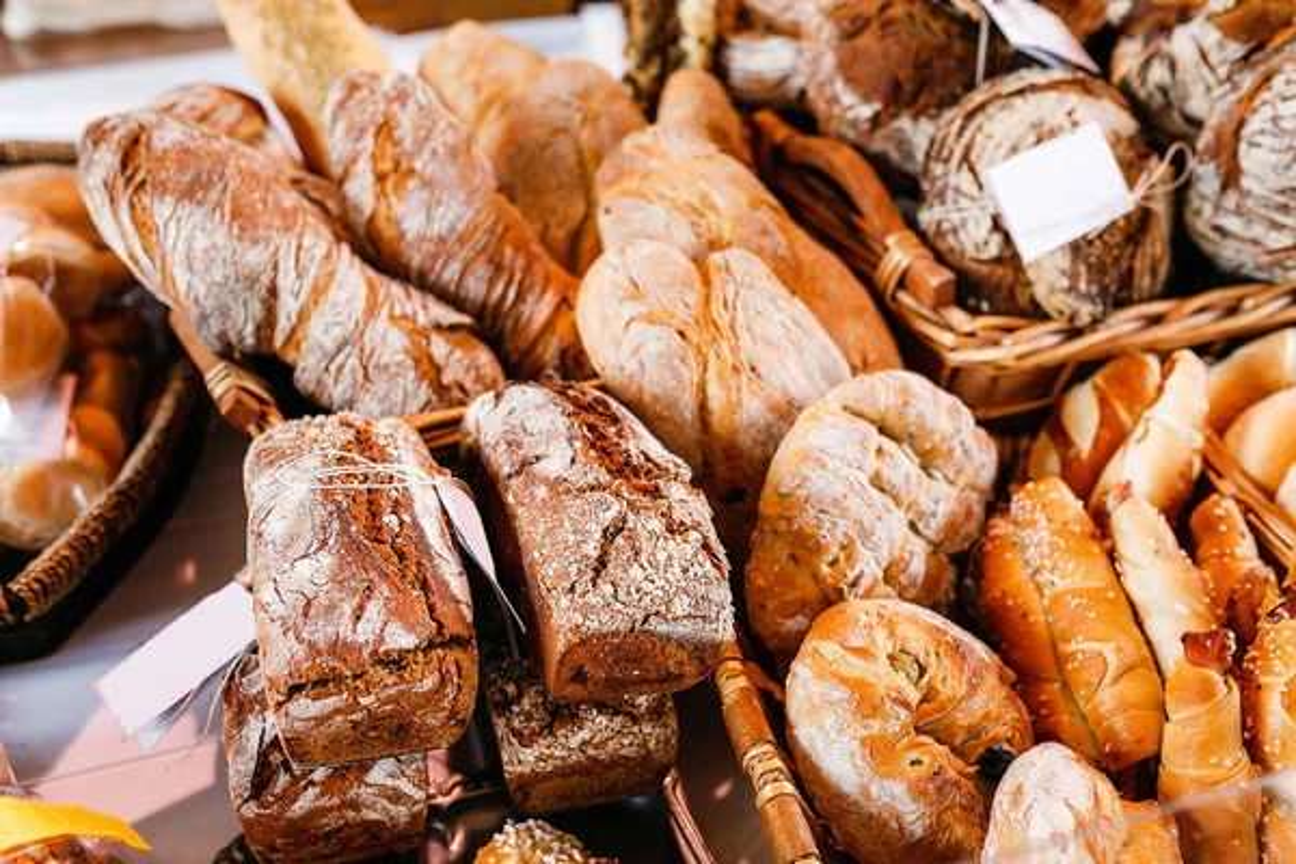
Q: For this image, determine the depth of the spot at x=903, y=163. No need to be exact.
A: approx. 113 centimetres
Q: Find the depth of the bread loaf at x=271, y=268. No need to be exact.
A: approx. 94 centimetres
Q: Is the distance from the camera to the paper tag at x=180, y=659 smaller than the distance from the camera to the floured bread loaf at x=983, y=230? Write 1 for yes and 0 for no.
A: 1
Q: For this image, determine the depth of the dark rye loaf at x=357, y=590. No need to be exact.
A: approx. 75 centimetres
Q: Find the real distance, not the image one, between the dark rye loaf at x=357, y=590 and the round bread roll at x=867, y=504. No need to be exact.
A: approx. 30 centimetres
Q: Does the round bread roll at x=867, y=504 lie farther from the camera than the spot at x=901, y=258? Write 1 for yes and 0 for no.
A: 0
